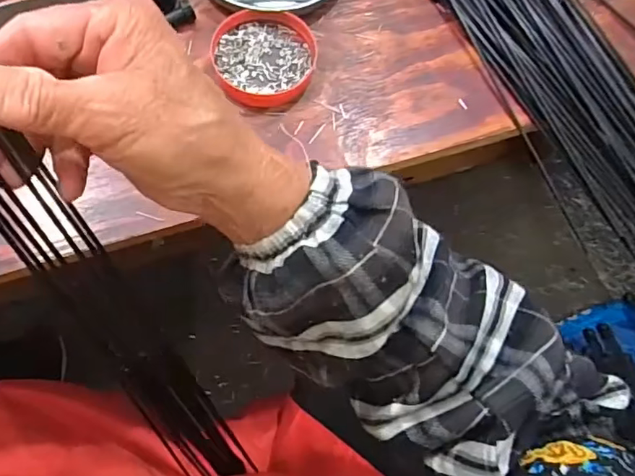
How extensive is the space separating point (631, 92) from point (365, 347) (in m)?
0.32

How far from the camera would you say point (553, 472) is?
241mm

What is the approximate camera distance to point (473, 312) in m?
0.27

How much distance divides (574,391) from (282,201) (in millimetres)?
168

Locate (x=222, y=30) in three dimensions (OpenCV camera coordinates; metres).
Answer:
(-0.076, -0.164, 0.416)

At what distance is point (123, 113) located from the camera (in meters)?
0.19

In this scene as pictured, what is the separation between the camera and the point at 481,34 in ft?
1.47

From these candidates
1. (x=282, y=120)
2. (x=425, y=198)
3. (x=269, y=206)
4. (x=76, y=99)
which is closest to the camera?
(x=76, y=99)

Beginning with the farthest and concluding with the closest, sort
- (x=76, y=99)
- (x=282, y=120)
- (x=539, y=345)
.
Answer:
1. (x=282, y=120)
2. (x=539, y=345)
3. (x=76, y=99)

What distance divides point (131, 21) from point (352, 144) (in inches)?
8.91

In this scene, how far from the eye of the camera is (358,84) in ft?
1.40

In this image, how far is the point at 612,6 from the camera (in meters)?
0.48

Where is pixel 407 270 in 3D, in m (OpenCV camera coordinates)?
(0.038, 0.013, 0.233)

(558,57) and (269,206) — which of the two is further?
(558,57)

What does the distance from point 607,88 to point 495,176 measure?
858mm

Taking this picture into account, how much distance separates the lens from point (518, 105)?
0.43 m

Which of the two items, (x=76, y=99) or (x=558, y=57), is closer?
(x=76, y=99)

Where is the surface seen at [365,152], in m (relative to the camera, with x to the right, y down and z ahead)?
(0.035, -0.065, 0.403)

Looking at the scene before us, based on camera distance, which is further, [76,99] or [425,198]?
[425,198]

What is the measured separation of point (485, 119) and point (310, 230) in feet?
0.80

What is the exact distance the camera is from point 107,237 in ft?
1.19

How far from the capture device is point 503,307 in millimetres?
277

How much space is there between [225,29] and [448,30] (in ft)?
0.60
